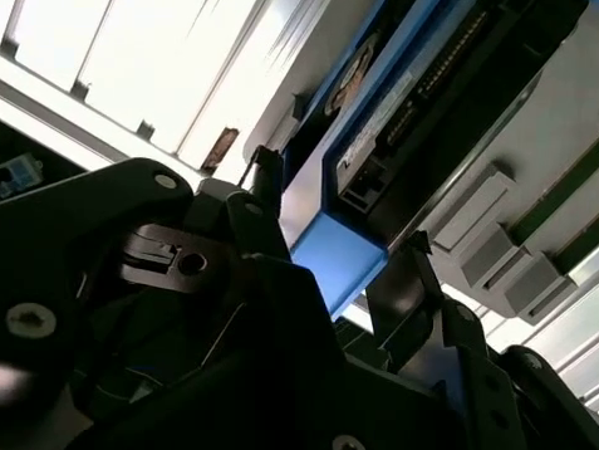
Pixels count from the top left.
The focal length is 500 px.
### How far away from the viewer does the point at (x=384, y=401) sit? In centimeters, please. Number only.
8.0

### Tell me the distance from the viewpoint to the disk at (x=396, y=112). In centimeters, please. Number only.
11.8

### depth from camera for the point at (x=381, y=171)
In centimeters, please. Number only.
12.0

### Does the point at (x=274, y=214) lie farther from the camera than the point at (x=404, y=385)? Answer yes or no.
yes

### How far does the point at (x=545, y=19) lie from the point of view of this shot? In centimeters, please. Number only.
10.3

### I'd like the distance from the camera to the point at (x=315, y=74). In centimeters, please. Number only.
25.5

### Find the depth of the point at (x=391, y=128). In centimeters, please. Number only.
11.8

